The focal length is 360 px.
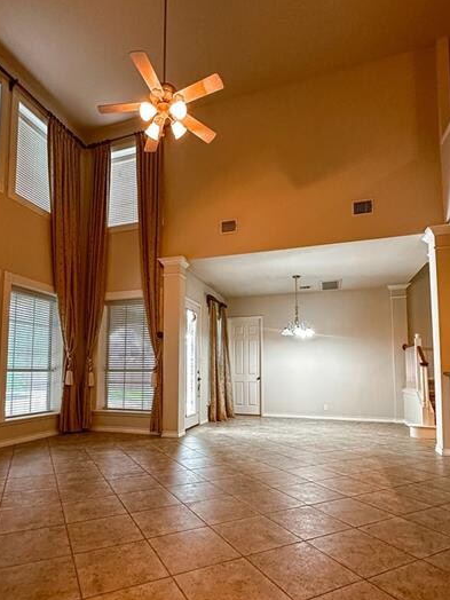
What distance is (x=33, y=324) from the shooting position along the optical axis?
5067 mm

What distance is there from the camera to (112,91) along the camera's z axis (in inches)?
228

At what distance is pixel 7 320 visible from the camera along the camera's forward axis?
4.53 m

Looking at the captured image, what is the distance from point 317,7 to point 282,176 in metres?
1.83

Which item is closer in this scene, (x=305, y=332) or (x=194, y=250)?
(x=194, y=250)

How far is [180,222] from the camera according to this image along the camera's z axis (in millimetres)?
5938

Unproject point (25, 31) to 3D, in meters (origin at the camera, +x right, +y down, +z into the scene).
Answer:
(-2.51, -3.29, 4.78)

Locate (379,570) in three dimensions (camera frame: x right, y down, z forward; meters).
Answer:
(0.79, 1.40, 1.76)

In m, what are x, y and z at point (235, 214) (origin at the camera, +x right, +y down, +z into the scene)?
(0.12, -1.24, 5.72)

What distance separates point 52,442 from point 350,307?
21.1 feet

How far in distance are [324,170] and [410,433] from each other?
4293 mm

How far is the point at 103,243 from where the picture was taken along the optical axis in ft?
19.8

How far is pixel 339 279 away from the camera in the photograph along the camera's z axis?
292 inches

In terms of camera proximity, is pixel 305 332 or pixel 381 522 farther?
pixel 305 332

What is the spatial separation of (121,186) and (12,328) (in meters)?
3.06

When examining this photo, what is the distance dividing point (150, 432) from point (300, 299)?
187 inches

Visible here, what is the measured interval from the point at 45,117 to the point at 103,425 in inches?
191

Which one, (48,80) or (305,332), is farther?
(305,332)

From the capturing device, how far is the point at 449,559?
1902mm

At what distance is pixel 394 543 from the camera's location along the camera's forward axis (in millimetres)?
2060

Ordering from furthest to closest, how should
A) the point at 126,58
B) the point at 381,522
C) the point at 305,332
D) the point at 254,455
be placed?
the point at 305,332 → the point at 126,58 → the point at 254,455 → the point at 381,522

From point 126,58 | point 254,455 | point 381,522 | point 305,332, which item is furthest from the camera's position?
point 305,332

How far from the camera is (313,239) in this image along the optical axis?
210 inches
